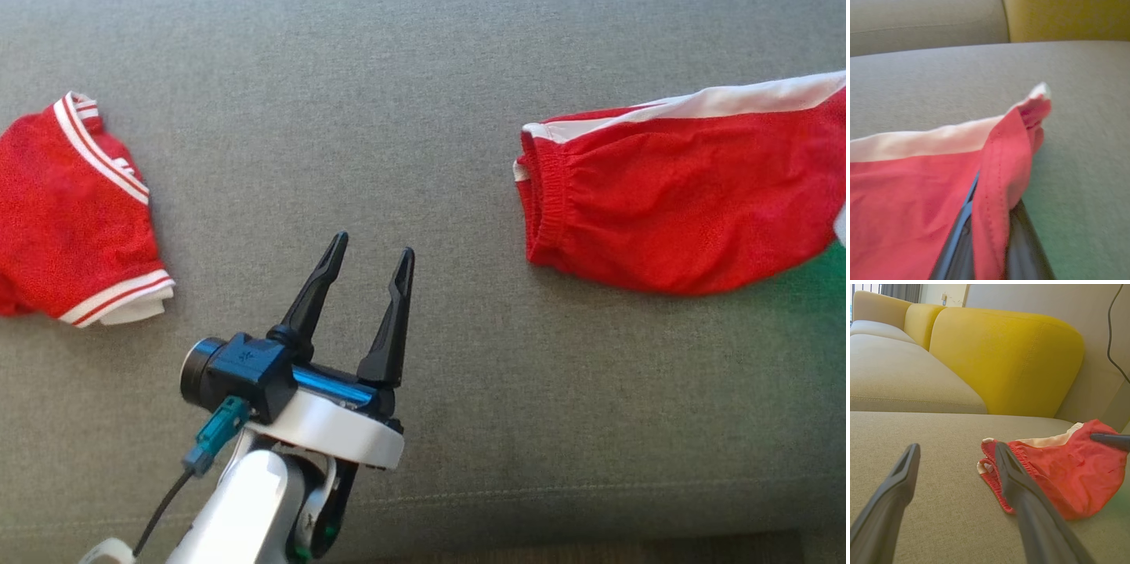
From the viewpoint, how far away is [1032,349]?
0.692m

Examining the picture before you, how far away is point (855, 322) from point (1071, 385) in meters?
2.211

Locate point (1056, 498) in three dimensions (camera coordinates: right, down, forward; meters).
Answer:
(0.090, 0.101, 0.272)

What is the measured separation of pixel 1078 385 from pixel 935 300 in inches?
90.92

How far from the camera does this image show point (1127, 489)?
1.354ft

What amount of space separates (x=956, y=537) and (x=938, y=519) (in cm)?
2.7

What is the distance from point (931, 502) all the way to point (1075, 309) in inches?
38.05

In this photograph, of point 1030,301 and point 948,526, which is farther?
point 1030,301

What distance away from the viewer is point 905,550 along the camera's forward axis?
6.37 inches

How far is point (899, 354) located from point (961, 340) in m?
0.349

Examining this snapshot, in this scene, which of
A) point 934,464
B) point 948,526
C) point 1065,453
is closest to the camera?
point 948,526

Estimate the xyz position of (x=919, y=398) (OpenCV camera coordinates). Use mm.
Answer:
(-227, -85, 589)

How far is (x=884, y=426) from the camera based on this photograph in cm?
31.9

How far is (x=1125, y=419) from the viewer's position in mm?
877

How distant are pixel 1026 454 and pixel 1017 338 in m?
0.530

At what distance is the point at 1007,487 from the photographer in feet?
0.273

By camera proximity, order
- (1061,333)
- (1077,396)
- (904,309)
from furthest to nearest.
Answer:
(904,309), (1077,396), (1061,333)

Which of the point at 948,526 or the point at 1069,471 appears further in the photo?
the point at 1069,471

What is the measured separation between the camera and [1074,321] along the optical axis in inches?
34.27

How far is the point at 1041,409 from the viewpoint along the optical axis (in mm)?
843

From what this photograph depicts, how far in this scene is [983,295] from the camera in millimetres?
1486

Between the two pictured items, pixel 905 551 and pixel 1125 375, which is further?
pixel 1125 375

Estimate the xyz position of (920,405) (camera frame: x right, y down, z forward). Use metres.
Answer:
(-0.221, -0.062, 0.589)
